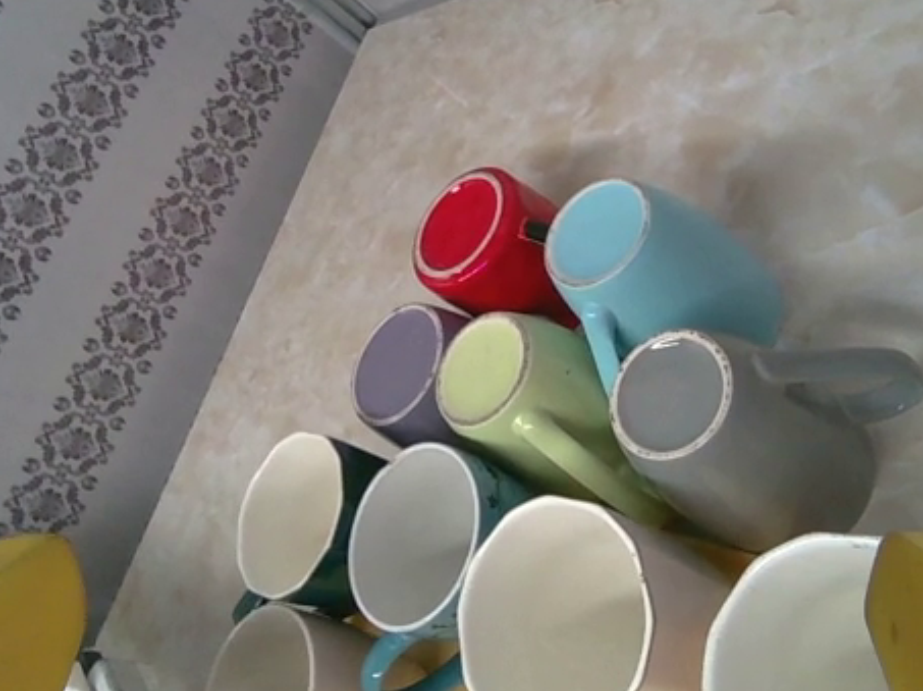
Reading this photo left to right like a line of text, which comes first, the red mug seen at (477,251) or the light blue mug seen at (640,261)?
the red mug
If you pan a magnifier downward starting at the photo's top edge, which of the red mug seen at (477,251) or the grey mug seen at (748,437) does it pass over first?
the red mug
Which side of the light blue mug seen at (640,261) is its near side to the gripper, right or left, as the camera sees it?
left
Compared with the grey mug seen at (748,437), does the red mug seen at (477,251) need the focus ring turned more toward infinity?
yes
